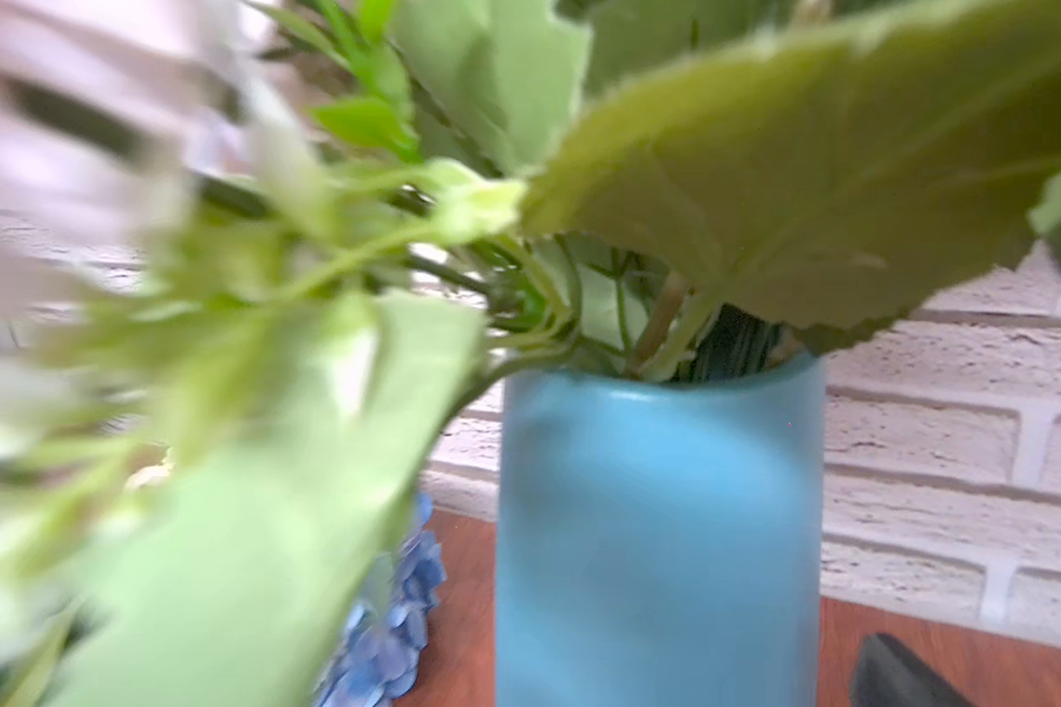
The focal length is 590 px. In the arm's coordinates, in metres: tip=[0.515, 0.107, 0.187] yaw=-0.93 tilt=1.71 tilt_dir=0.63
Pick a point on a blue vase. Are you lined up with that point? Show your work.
Blue vase: pixel (658, 487)
Going straight down, the gripper lands: below the image
Gap right in the image ≈ 0.020 m
Gap up in the image ≈ 0.020 m
Image right, in the arm's axes = (cos(yaw), sin(yaw)) = (cos(-0.93), sin(-0.93)) = (0.598, -0.802)
Image up, in the arm's axes = (-sin(yaw), cos(yaw)) = (0.802, 0.598)
Move = gap right × image right + gap up × image up = 0.020 × (0.598, -0.802) + 0.020 × (0.802, 0.598) = (0.028, -0.004) m
Goal = tip + move = (0.515, 0.107) + (0.028, -0.004) = (0.543, 0.103) m
Distance to move = √(0.028² + (-0.004)²) = 0.028 m
Lined up (within 0.02 m)? 0.028 ≥ 0.02, so no
